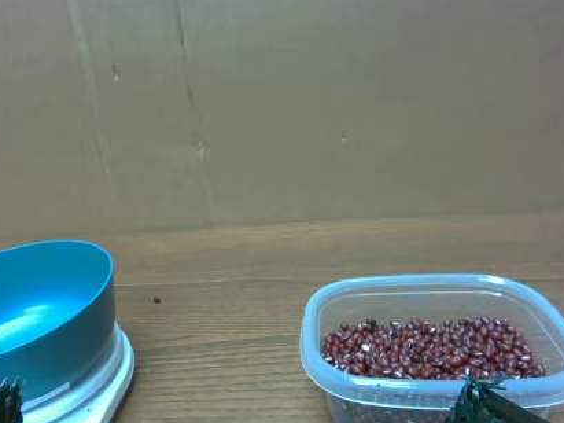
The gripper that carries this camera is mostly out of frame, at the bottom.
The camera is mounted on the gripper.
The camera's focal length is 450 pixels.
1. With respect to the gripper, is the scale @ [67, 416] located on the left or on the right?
Pretty sure it's left.
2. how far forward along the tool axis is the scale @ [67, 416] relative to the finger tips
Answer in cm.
Estimated 16.0 cm.
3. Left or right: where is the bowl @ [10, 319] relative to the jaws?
Left for the bowl @ [10, 319].
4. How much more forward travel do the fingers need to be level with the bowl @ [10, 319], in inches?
Still 10.2 in.
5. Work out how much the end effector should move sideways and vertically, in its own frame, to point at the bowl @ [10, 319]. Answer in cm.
It's 20.6 cm to the left and 15.6 cm down.
